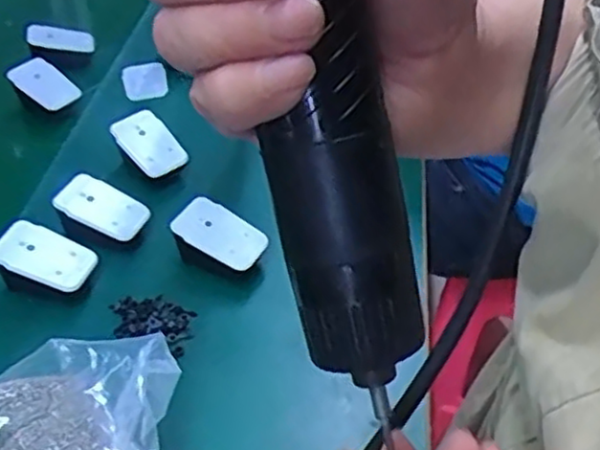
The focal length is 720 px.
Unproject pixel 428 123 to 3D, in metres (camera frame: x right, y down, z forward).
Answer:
(0.040, -0.032, 0.223)

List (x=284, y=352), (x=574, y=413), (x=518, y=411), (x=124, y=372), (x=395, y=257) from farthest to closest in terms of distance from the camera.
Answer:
(x=284, y=352)
(x=124, y=372)
(x=518, y=411)
(x=574, y=413)
(x=395, y=257)

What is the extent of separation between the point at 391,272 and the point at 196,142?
1.651ft

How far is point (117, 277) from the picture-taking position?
22.37 inches

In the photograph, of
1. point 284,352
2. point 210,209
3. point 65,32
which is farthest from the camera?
point 65,32

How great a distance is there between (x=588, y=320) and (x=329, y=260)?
4.12 inches

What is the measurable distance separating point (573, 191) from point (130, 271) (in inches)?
16.22

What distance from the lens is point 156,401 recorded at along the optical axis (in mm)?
396

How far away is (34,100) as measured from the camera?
77.0 cm

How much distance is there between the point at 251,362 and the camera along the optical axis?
20.52 inches

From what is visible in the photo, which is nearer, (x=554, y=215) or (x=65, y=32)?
(x=554, y=215)

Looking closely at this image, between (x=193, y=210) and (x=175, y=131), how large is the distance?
142mm

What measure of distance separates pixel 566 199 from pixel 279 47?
0.118 metres

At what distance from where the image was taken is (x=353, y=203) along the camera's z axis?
18.3cm

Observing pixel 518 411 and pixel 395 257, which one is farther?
pixel 518 411

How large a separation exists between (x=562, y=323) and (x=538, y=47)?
0.312 ft

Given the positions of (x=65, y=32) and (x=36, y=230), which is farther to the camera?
(x=65, y=32)

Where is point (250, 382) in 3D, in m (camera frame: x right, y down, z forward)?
(-0.035, 0.111, 0.513)

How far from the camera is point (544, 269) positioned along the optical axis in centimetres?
26.5

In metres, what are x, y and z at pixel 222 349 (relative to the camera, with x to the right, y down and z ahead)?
(-0.056, 0.091, 0.530)

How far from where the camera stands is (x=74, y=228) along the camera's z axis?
58.2cm

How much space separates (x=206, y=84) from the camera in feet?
0.581

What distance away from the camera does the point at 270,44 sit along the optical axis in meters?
0.165
